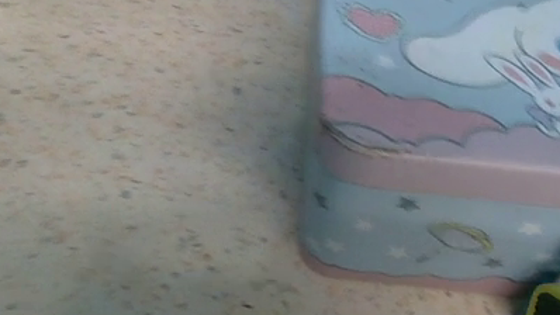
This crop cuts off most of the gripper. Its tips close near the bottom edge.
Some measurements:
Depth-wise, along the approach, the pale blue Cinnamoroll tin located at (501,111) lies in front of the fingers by 2 inches.
